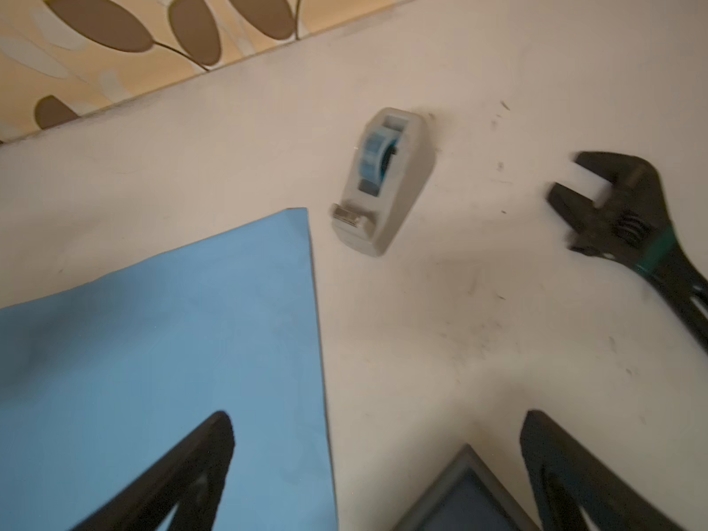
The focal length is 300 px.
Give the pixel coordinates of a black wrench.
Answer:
(679, 275)

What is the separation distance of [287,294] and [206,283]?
10.0 centimetres

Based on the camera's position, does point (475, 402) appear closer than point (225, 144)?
Yes

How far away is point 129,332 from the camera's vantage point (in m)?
0.342

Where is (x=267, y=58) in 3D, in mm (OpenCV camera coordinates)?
(-122, -279, 432)

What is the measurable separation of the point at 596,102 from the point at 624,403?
0.235 metres

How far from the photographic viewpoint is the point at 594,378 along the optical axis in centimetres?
18.8

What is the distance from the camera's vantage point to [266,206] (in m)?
0.337

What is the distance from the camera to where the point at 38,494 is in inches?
12.29

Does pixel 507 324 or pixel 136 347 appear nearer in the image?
pixel 507 324

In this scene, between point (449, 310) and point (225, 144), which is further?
point (225, 144)

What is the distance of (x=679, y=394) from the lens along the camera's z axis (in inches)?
6.71

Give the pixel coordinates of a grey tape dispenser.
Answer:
(381, 184)

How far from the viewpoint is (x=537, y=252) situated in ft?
0.738

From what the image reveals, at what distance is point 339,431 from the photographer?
23.5 centimetres

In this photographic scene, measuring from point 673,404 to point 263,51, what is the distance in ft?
1.934

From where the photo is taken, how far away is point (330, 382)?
0.250 metres

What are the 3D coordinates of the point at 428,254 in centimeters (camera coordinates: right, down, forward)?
(6.6, -0.9, 25.5)

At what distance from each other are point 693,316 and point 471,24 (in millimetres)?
339
